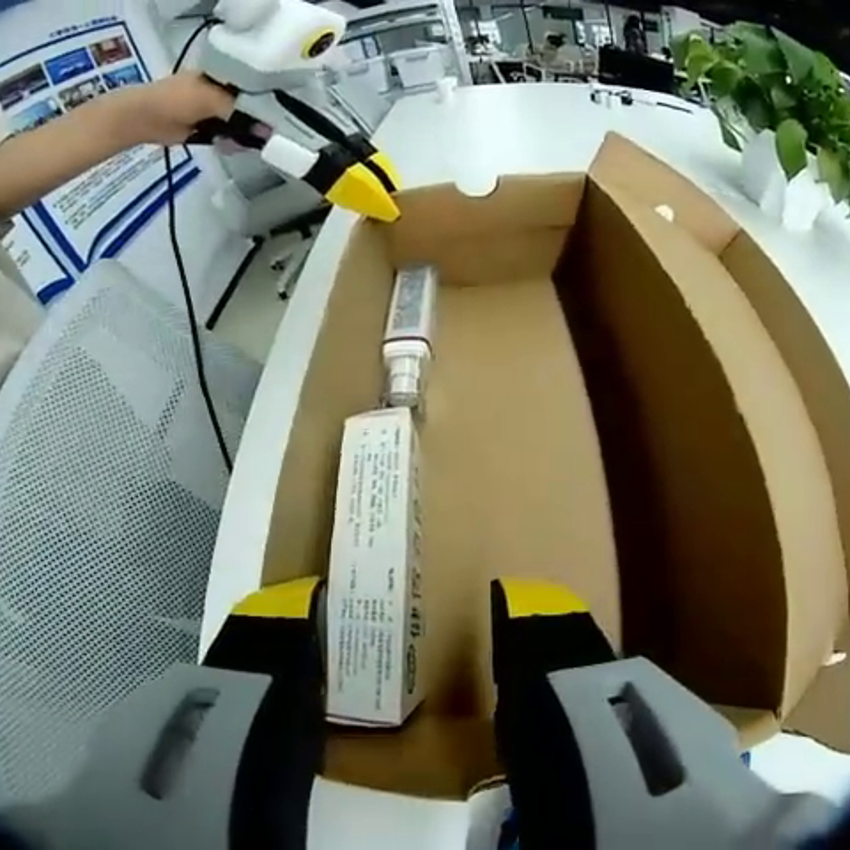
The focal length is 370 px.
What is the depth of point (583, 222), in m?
0.206
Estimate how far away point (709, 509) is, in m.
0.100
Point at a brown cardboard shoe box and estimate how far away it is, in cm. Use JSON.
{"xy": [647, 441], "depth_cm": 15.3}
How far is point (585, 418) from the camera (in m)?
0.192
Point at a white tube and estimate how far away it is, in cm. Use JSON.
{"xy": [408, 346], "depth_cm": 21.5}
